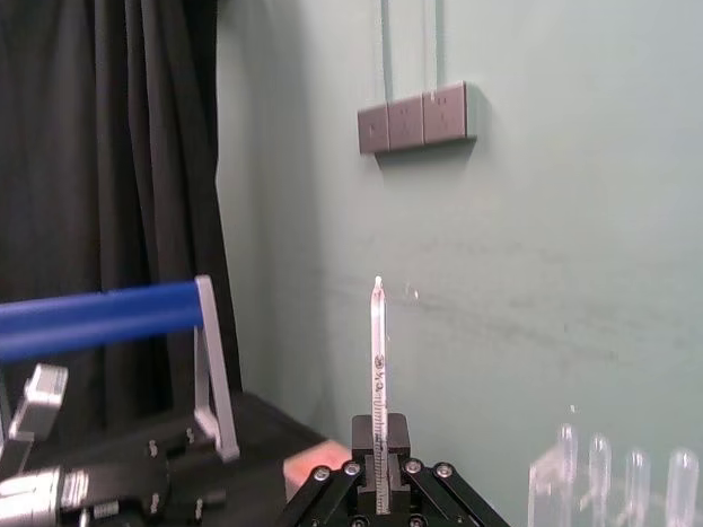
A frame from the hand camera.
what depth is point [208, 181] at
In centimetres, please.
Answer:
101.5 cm
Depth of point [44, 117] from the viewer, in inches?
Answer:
43.3 in
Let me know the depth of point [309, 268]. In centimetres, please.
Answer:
117.9 cm
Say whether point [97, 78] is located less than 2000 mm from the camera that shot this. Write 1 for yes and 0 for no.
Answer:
1
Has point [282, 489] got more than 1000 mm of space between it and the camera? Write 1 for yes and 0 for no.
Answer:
0
